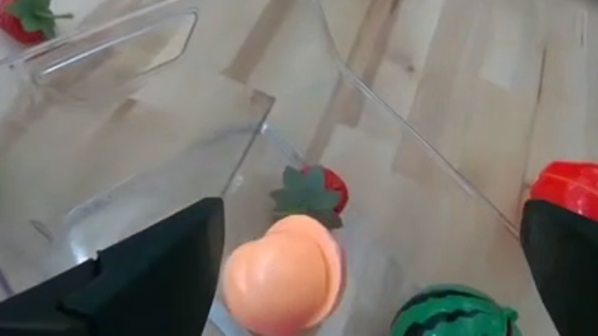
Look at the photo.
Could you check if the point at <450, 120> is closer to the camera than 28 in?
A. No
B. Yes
B.
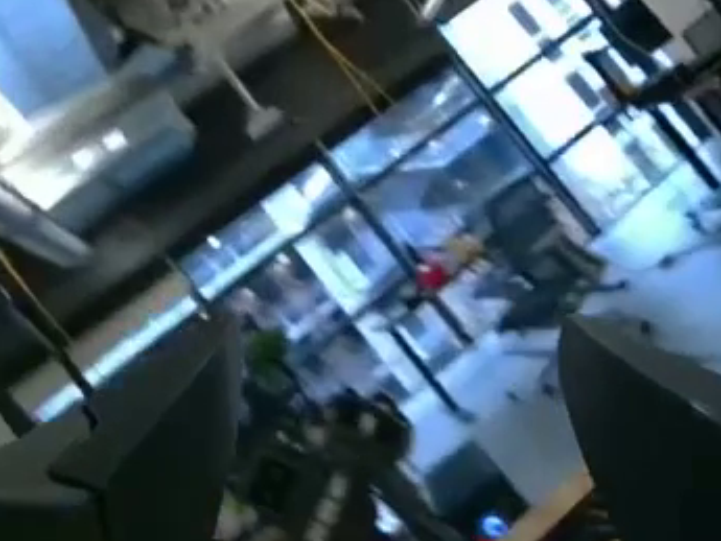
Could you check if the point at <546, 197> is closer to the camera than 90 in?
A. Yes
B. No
B.
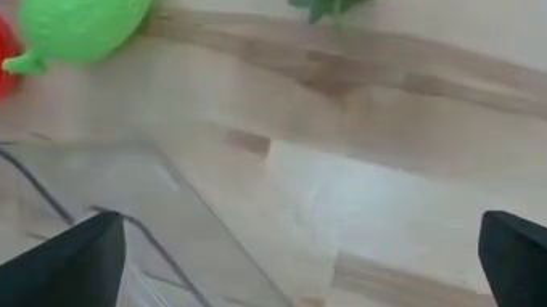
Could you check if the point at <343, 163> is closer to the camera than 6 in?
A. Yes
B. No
B.
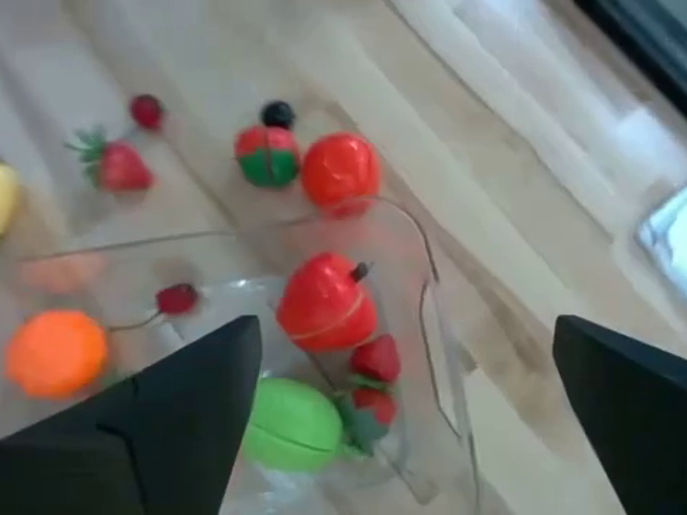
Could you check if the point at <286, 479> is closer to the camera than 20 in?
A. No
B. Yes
B.
